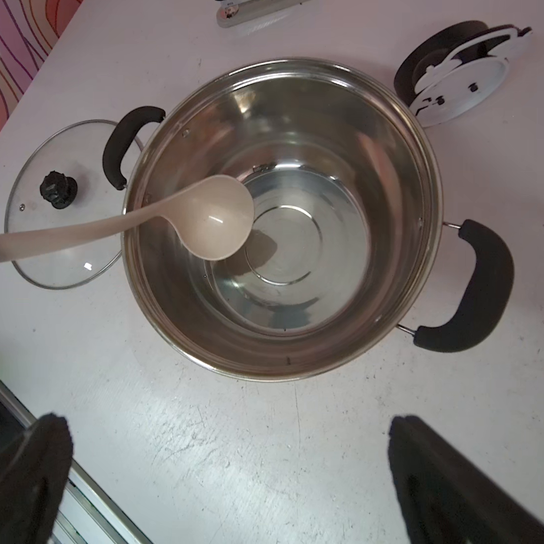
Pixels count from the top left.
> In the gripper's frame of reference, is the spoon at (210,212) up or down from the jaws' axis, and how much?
down: 3.4 cm
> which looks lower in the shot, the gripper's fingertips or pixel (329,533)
pixel (329,533)
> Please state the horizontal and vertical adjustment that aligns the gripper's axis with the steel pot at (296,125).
right: 6.1 cm; up: 3.7 cm
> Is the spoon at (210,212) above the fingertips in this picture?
yes
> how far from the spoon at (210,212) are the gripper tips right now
25.6 cm
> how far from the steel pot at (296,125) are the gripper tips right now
31.0 cm
